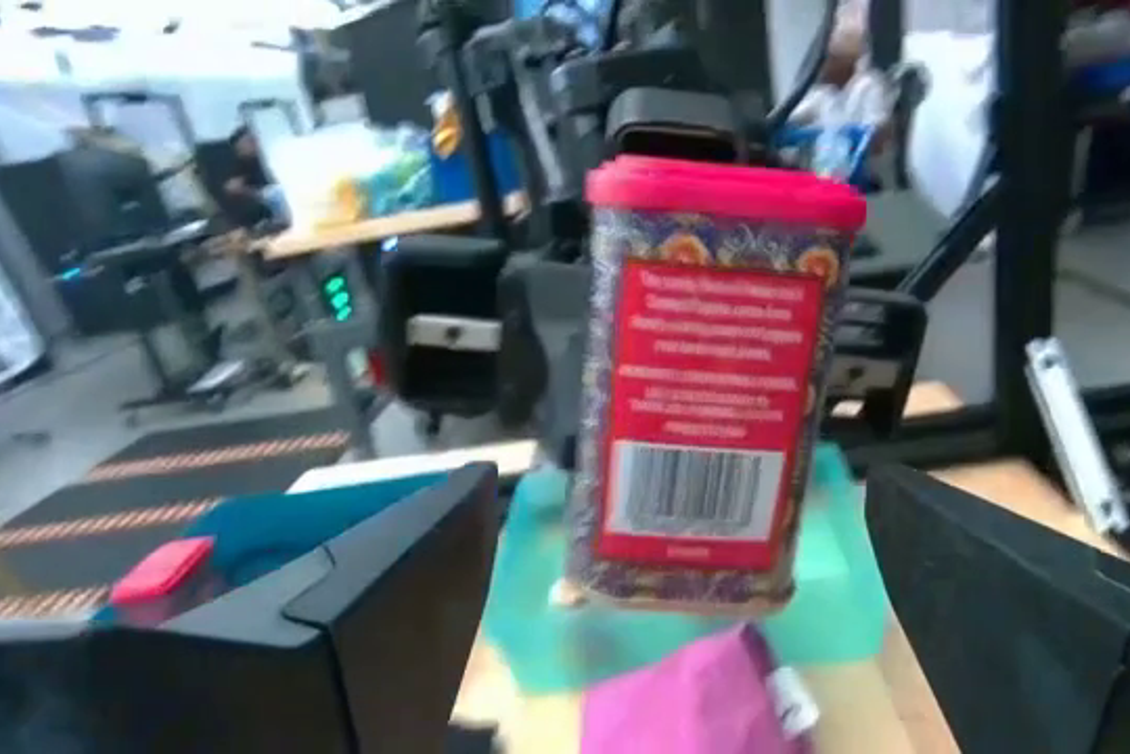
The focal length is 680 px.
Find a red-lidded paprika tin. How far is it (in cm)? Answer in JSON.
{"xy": [720, 237], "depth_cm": 10.8}
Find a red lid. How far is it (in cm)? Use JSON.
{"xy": [162, 572], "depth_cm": 48.9}
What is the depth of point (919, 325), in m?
0.238
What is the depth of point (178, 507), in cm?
279.4
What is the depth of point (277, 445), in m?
3.223
